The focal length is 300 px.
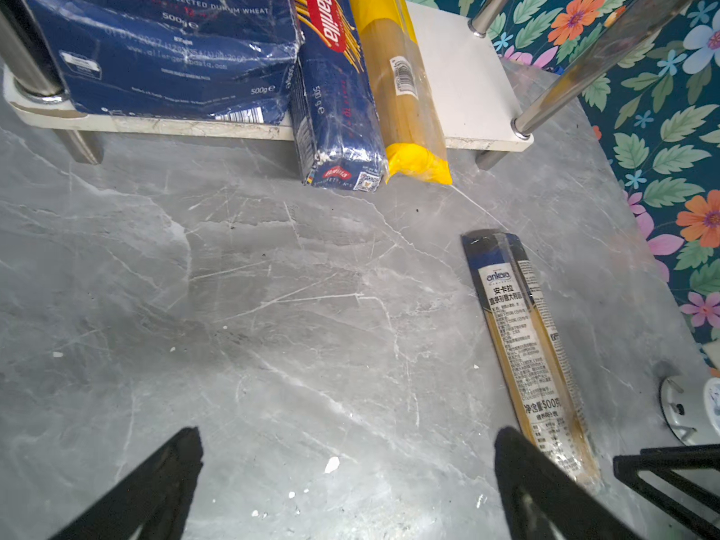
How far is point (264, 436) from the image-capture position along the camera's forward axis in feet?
0.767

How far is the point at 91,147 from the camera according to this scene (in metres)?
0.239

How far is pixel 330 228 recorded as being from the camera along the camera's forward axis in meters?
0.317

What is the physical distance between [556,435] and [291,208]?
33.8cm

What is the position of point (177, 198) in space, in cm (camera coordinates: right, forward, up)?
(-16.5, 26.8, 6.0)

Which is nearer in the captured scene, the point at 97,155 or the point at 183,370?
the point at 183,370

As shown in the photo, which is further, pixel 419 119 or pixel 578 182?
pixel 578 182

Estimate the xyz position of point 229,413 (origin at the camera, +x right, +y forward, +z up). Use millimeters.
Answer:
(-102, 230, -104)

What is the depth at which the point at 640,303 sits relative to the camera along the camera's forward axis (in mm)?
483

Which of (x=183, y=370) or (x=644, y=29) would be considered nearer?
(x=183, y=370)

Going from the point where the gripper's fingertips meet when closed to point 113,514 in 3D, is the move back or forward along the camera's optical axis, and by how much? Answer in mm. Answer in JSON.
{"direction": "back", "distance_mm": 34}

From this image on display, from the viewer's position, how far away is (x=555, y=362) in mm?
323

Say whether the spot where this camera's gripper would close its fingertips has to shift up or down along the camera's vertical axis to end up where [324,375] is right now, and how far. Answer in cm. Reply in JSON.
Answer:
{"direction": "down", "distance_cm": 3.6}

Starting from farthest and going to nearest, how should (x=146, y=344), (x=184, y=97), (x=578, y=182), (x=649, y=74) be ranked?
(x=649, y=74), (x=578, y=182), (x=146, y=344), (x=184, y=97)

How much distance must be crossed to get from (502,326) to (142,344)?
33.8cm

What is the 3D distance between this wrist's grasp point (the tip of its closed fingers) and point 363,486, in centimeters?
19.5

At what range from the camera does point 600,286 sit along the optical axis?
45.9 centimetres

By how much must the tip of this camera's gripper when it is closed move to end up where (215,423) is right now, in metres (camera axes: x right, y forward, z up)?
(-0.106, 0.131, -0.057)

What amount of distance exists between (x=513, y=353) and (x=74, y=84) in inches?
16.18

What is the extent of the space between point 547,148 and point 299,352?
529 millimetres

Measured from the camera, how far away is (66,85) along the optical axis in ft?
0.580

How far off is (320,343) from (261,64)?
0.669 feet

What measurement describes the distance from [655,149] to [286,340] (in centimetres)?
74.6

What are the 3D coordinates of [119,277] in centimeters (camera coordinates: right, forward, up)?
(-18.9, 23.1, -0.5)

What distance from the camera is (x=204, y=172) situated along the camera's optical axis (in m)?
0.285

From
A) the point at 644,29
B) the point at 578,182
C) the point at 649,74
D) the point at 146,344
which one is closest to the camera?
the point at 146,344

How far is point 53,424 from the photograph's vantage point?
190 mm
